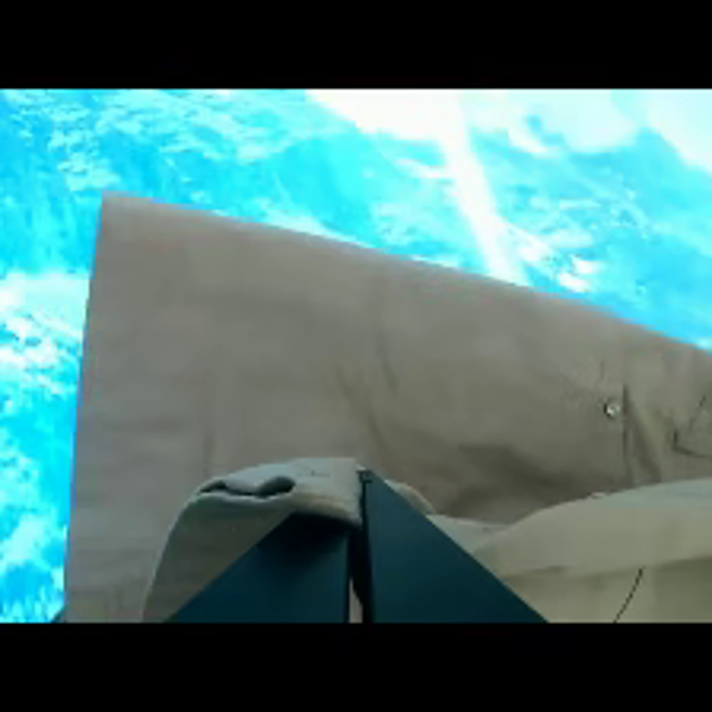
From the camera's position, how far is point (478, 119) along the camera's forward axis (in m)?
0.512

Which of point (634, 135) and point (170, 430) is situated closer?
point (170, 430)

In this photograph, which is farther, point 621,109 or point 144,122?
point 621,109

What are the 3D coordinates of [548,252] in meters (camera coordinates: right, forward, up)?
(0.143, 0.504, 0.077)

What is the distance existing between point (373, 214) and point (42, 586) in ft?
0.873

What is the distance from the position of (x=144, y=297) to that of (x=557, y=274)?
0.279 metres

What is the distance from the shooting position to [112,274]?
0.355 meters

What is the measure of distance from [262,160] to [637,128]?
1.068ft

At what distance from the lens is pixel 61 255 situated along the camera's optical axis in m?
0.353

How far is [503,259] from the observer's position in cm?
48.4

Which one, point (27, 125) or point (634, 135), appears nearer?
point (27, 125)

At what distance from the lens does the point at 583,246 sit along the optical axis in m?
0.522

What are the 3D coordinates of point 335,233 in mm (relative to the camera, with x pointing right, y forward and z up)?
(2, 429, 76)

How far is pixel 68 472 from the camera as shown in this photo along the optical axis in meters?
0.323

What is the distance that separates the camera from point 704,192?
0.599 m

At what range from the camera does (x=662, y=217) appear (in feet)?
1.865

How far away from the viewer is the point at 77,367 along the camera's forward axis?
0.339m

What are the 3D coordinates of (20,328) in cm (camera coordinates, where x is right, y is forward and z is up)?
(-13.6, 33.4, 1.7)

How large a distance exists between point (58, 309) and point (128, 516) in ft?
0.328

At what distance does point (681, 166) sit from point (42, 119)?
473mm

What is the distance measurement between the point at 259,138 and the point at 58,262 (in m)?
0.137
